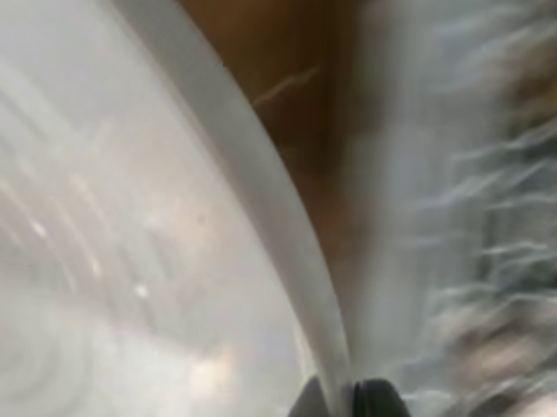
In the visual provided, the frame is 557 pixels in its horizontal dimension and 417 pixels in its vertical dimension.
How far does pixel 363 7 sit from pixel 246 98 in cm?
5.7

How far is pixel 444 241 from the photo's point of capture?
0.259 meters

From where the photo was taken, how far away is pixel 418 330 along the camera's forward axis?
0.883 ft

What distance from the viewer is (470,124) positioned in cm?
24.8

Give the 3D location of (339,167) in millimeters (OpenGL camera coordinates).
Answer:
(25, 17, -259)

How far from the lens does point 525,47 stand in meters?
0.238

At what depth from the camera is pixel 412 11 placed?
24.1cm

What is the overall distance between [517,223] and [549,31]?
76 mm

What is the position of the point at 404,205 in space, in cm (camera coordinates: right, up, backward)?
(5.0, 0.1, -25.9)

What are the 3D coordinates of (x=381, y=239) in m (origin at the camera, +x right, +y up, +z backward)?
(0.042, -0.012, -0.264)

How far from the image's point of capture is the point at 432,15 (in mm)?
240

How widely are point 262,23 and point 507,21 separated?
0.303ft

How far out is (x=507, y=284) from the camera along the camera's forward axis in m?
0.261

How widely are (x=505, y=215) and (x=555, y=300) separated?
43mm

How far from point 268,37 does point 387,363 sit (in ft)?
0.460

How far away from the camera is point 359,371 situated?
0.275 m

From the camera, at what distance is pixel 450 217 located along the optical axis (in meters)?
0.256
